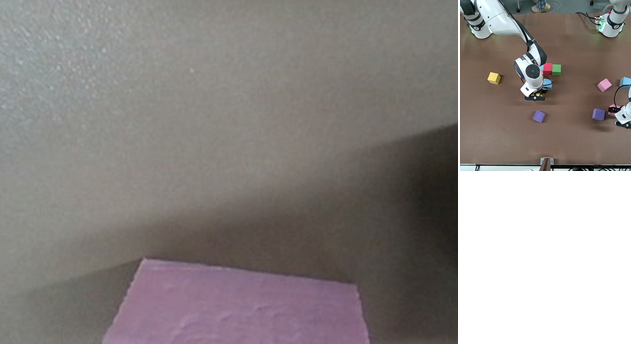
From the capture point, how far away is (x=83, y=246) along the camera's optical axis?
0.198 m

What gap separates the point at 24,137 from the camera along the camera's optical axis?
0.191 metres

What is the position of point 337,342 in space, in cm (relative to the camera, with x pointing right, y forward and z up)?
(2.6, 16.1, -4.1)

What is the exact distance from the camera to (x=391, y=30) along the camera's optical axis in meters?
0.178

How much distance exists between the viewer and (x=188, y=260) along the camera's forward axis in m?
0.197

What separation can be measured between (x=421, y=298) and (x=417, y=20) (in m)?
0.080

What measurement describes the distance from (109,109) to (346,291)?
0.085 metres

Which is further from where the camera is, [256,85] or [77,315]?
[77,315]

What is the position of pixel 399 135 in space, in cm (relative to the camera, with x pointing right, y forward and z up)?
(4.7, 18.5, 1.0)

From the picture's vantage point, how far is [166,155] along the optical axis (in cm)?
19.0

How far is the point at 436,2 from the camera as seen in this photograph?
17.6 centimetres

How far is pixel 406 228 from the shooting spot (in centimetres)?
19.2

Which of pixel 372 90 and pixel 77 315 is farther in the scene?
pixel 77 315

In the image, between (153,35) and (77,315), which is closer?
(153,35)

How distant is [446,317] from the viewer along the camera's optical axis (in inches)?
7.81

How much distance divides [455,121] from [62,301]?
4.96 inches

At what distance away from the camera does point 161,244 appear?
197 mm

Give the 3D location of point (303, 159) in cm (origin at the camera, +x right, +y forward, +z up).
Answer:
(2.1, 18.8, 0.3)

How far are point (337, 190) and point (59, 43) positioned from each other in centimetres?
8.7

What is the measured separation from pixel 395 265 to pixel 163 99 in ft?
0.270
